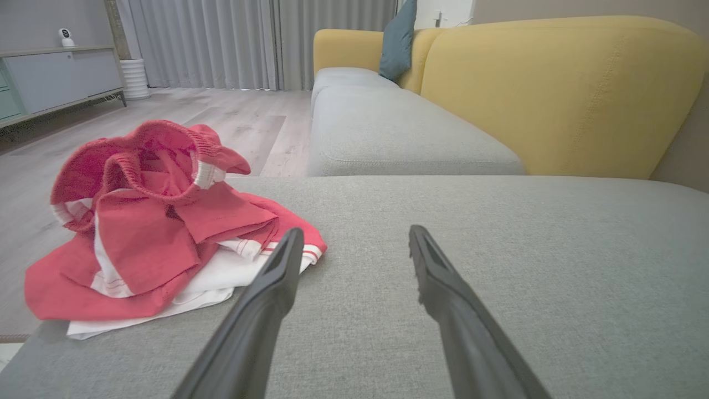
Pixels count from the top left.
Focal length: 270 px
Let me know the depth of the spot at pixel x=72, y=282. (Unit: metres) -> Approximately 0.221 m.
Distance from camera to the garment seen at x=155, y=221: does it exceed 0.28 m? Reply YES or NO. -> NO.
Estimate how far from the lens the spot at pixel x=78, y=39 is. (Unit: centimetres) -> Approximately 222.3 cm.
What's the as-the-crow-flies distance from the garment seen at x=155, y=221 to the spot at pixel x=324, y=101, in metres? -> Approximately 1.105 m.
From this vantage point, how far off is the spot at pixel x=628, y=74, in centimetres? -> Approximately 54.1 cm.
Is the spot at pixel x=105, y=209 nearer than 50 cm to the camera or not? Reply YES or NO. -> YES.
